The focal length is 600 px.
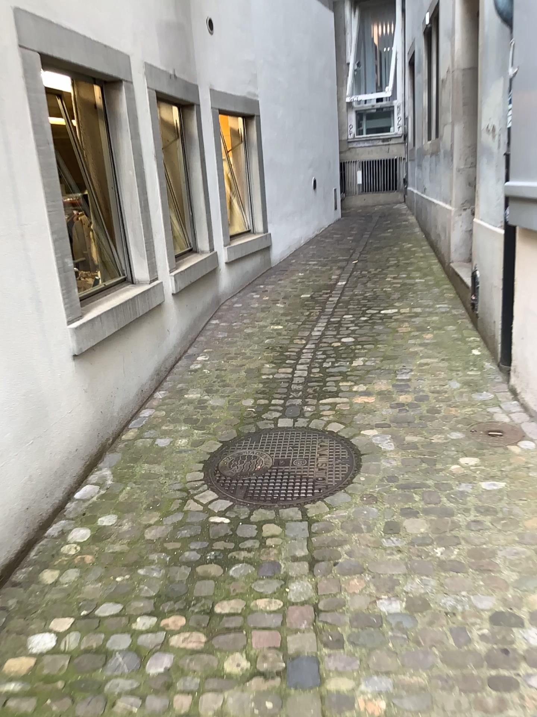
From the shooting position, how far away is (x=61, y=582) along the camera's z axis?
220 centimetres

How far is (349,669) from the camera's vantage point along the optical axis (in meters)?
1.73

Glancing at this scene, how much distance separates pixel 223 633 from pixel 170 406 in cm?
180

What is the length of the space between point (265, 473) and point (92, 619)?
1022mm

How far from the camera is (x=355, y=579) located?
206 cm

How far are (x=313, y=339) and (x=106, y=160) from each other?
1884 millimetres

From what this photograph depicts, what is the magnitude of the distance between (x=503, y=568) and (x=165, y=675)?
45.9 inches

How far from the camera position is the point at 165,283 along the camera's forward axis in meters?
3.91

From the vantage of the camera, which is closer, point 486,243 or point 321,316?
point 486,243

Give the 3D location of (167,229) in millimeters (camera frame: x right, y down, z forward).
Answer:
(-676, -821, 4051)

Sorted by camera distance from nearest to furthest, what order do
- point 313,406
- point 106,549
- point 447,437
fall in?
point 106,549 < point 447,437 < point 313,406

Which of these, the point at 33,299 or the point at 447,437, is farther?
the point at 447,437

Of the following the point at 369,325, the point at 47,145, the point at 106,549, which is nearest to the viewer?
the point at 106,549

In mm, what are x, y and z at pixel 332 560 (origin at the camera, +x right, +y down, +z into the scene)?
(238, 760, 2164)

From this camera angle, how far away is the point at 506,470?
8.49 feet

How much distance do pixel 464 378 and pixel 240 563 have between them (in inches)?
76.6

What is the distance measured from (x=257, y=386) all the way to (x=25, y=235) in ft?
5.73

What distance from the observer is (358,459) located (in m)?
2.83

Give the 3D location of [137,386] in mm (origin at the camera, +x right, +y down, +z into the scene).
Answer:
(-783, 215, 3580)

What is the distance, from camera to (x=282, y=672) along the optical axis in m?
1.75

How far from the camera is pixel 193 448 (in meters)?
3.06

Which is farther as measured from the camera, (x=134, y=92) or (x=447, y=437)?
(x=134, y=92)

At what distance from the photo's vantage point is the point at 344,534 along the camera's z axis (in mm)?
2293
